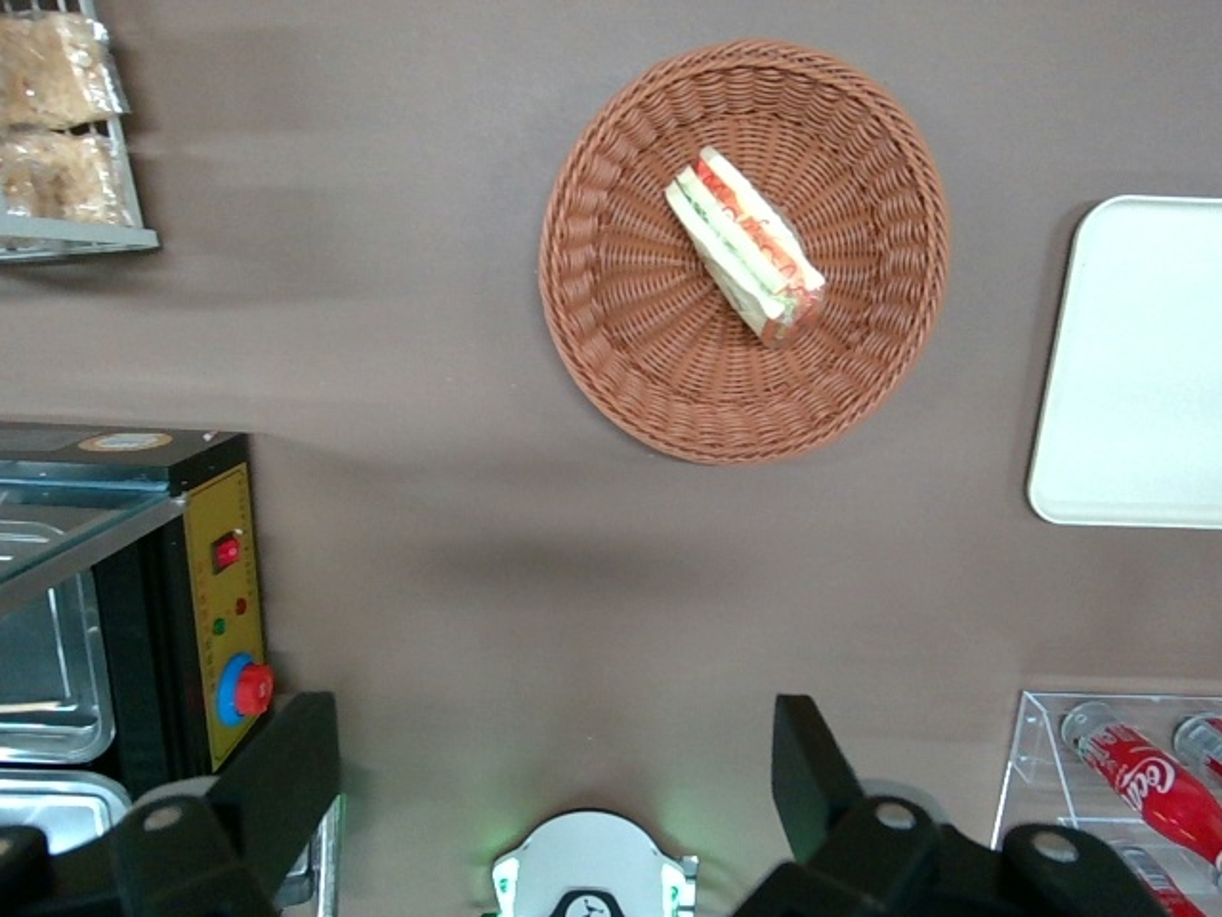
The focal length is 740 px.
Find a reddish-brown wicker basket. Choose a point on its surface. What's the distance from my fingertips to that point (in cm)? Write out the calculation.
Where the fingertips would meet: at (561, 705), depth ~ 16.3 cm
Reddish-brown wicker basket: at (659, 352), depth ~ 58.9 cm
Forward = object depth - fingertip depth = 58.9 - 16.3 = 42.6 cm
Right of the fingertips ~ 4.7 cm
Down from the fingertips ~ -14.5 cm
Distance = sqrt(forward**2 + right**2 + down**2) = sqrt(42.6**2 + 4.7**2 + (-14.5)**2) = 45.2 cm
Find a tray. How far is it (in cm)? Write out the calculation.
Pixel: (1131, 421)
Edges: (1125, 197), (1125, 524)
Size in the image = 524 - 197 = 327 px
Actual size ~ 27.0 cm
Distance from the camera = focal length * actual size / size in the image = 740 * 27.0 / 327 = 61.1 cm
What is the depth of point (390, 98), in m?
0.552
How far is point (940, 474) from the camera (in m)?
0.626
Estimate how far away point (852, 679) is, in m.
0.675
